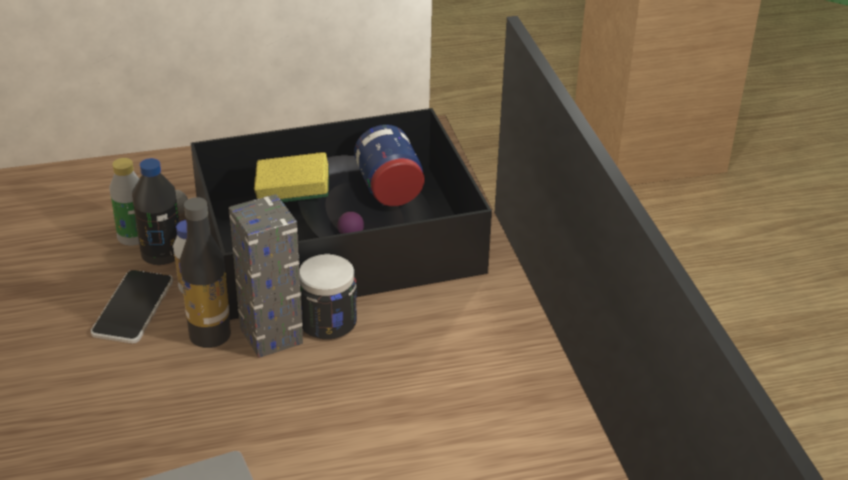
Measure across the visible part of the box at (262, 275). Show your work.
True size ≈ 9.0 cm
Endpoints: (236, 278), (298, 273)
Size in pixels = √((298 − 236)² + (278 − 273)²) = 62 px
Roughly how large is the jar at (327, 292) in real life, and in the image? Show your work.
True size ≈ 11.8 cm
Endpoints: (326, 255), (330, 338)
Size in pixels = √((330 − 326)² + (338 − 255)²) = 83 px
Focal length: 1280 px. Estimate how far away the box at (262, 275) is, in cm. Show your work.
Depth = focal length × true size ÷ size in pixels = 1280 × 9.0 ÷ 62 = 185.8 cm
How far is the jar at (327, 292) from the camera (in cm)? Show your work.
Depth = focal length × true size ÷ size in pixels = 1280 × 11.8 ÷ 83 = 182.0 cm
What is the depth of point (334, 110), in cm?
244.7
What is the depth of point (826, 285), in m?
3.162
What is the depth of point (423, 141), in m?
2.148
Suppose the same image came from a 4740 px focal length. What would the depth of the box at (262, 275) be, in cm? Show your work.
Depth = focal length × true size ÷ size in pixels = 4740 × 9.0 ÷ 62 = 688.1 cm
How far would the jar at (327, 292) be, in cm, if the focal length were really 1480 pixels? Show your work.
Depth = focal length × true size ÷ size in pixels = 1480 × 11.8 ÷ 83 = 210.4 cm
